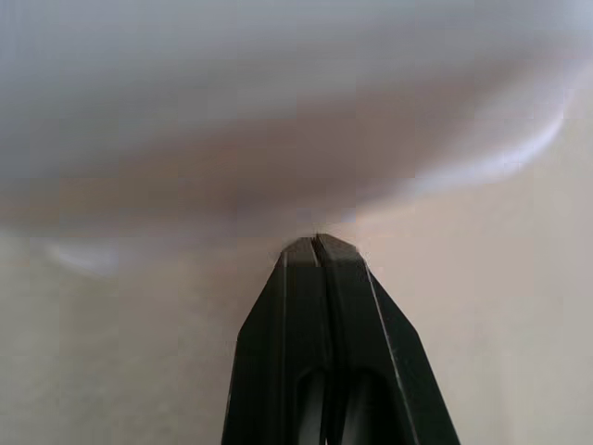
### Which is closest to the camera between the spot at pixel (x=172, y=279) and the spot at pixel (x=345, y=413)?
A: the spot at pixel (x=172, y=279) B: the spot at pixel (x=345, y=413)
B: the spot at pixel (x=345, y=413)

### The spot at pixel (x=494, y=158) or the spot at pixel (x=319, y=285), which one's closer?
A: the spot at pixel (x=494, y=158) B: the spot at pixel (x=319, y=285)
B: the spot at pixel (x=319, y=285)

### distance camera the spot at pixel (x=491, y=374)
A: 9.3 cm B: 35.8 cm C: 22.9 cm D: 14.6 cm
A: 9.3 cm

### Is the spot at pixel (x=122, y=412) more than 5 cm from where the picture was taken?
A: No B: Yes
B: Yes

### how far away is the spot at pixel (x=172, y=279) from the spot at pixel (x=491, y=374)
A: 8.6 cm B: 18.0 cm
A: 8.6 cm

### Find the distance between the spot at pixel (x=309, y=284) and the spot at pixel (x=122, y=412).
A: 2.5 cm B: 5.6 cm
B: 5.6 cm

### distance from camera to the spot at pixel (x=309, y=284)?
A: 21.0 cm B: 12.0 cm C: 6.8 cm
C: 6.8 cm

